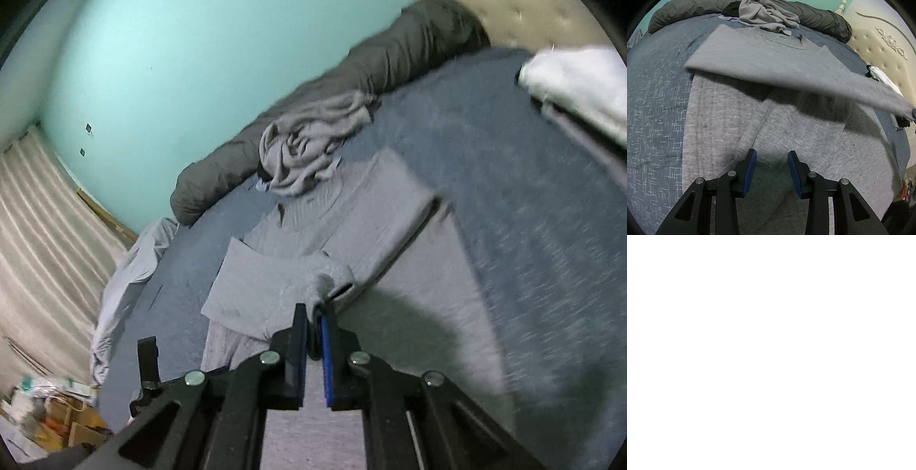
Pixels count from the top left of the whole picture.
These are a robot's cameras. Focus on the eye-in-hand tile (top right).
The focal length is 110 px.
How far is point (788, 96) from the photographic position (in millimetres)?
145

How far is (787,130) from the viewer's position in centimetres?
12.6

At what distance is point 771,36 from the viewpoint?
0.28 meters

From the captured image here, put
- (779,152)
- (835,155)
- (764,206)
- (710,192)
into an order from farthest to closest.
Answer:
(835,155)
(779,152)
(764,206)
(710,192)

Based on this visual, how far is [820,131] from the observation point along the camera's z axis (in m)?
0.14

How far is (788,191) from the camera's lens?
0.319 feet

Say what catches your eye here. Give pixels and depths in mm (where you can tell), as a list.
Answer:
- dark rolled duvet [822, 20]
- grey sweater [808, 144]: 126 mm
- blue bedspread [656, 112]

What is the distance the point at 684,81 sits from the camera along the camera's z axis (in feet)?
0.42

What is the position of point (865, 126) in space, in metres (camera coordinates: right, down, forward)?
(0.224, 0.007, 0.197)

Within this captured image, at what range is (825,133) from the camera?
14.2 cm

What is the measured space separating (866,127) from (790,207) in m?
0.24

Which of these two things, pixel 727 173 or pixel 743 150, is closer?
pixel 727 173

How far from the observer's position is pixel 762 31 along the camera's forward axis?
28.3 cm

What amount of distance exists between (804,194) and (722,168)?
0.247ft

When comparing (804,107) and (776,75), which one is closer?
(776,75)

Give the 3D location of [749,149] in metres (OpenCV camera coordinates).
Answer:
(-0.021, 0.025, 0.104)

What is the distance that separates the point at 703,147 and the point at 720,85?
0.08 metres

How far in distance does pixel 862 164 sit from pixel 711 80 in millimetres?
283
